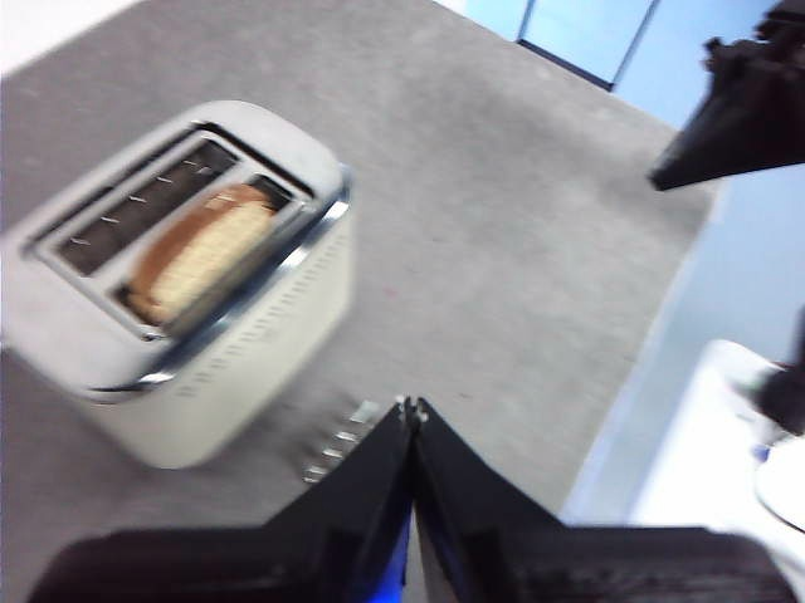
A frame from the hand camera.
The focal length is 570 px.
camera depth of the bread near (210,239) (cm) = 34.9
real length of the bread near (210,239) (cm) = 11.0
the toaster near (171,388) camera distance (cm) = 36.2
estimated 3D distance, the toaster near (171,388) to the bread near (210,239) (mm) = 98
